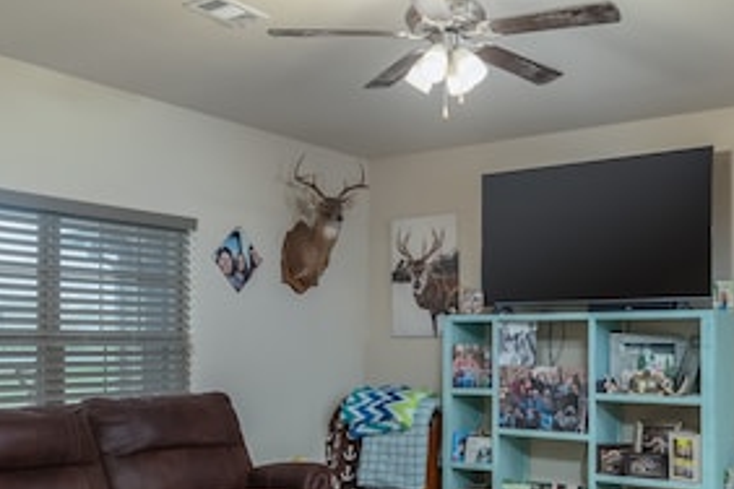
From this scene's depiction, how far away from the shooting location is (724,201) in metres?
4.85

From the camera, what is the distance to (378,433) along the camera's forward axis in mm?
5522

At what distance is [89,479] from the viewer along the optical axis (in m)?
3.87

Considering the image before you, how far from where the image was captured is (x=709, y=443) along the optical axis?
4281 millimetres

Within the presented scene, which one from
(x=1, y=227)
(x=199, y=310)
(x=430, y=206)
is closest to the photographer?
(x=1, y=227)

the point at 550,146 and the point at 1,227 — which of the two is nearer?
the point at 1,227

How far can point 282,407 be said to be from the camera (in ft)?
17.9

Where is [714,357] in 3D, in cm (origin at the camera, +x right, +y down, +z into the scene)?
(184, 60, 437)

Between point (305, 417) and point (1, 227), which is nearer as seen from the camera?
point (1, 227)

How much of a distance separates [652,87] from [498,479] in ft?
7.90

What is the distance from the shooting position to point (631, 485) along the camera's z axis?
4.61 metres

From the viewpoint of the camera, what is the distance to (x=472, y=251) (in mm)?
5821

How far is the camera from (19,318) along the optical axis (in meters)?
4.21

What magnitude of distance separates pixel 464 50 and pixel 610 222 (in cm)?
204

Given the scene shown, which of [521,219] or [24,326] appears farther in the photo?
[521,219]

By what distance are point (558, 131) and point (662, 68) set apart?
4.22 feet

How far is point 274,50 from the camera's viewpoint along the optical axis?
13.1 ft

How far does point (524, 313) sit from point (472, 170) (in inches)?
45.9

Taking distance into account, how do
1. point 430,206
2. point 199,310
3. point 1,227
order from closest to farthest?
point 1,227, point 199,310, point 430,206

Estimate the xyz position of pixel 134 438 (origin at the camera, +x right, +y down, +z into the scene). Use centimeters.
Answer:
(-113, 95, 412)

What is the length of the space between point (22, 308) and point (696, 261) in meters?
3.47

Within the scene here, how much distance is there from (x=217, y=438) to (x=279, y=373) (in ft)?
3.37

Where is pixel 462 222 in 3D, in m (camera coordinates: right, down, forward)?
(0.66, -0.13, 5.87)
